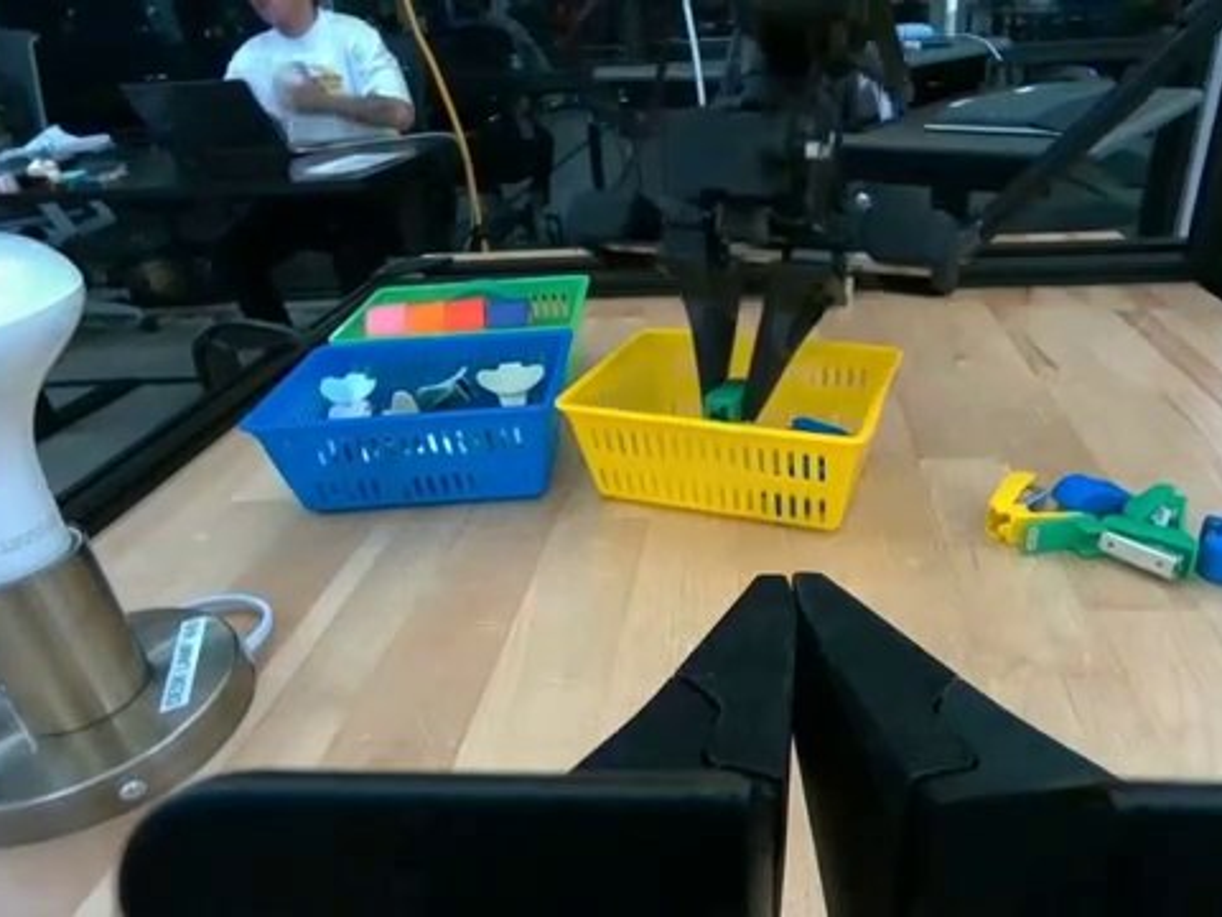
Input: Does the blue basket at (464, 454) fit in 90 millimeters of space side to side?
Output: No
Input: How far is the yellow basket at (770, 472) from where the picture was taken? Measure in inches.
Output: Looks like 14.6 inches.
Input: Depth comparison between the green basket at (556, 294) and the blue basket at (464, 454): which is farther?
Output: The farther one is the green basket.
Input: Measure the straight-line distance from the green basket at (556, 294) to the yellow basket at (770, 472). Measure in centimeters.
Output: 28.4 centimeters
